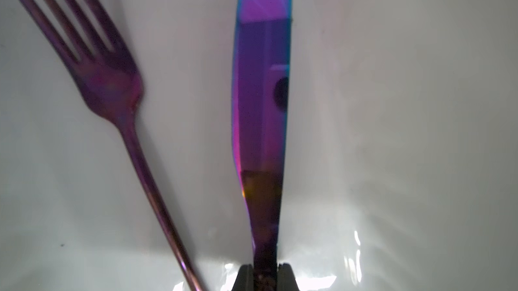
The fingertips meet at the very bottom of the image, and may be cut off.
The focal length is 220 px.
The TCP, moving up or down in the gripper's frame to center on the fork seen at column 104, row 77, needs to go 7.5 centimeters up.
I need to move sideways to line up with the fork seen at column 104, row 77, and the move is 5.9 centimeters left.
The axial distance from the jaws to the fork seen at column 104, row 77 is 2.5 centimeters.
